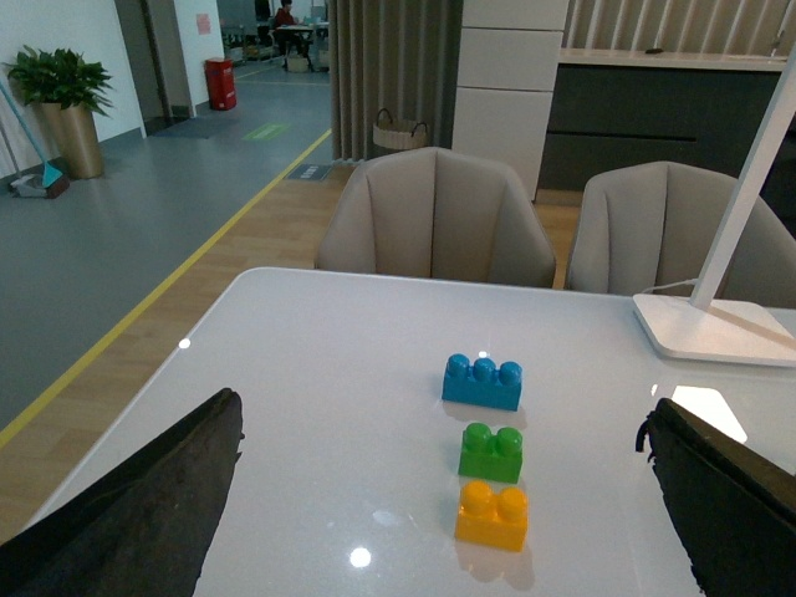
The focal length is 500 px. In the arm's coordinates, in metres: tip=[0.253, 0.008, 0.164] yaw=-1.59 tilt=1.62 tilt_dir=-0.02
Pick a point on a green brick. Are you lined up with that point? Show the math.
Green brick: pixel (491, 452)
Spot straight below the gripper: below the image
Error right in the image ≈ 0.097 m
Error up in the image ≈ 0.298 m
Image right, in the arm's axes = (cos(yaw), sin(yaw)) = (cos(-1.59), sin(-1.59)) = (-0.019, -1.000)
Image up, in the arm's axes = (-sin(yaw), cos(yaw)) = (1.000, -0.019)
Move = error right · image right + error up · image up = 0.097 · (-0.019, -1.000) + 0.298 · (1.000, -0.019) = (0.296, -0.103) m
Goal = tip + move = (0.253, 0.008) + (0.296, -0.103) = (0.549, -0.095) m
Length of the move = √(0.296² + (-0.103)²) = 0.313 m
Lined up (within 0.02 m)? 0.313 ≥ 0.02, so no
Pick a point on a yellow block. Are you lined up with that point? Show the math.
Yellow block: pixel (491, 516)
Spot straight below the gripper: below the image
Error right in the image ≈ 0.085 m
Error up in the image ≈ 0.223 m
Image right, in the arm's axes = (cos(yaw), sin(yaw)) = (cos(-1.59), sin(-1.59)) = (-0.019, -1.000)
Image up, in the arm's axes = (-sin(yaw), cos(yaw)) = (1.000, -0.019)
Move = error right · image right + error up · image up = 0.085 · (-0.019, -1.000) + 0.223 · (1.000, -0.019) = (0.221, -0.089) m
Goal = tip + move = (0.253, 0.008) + (0.221, -0.089) = (0.474, -0.081) m
Length of the move = √(0.221² + (-0.089)²) = 0.238 m
Lined up (within 0.02 m)? 0.238 ≥ 0.02, so no
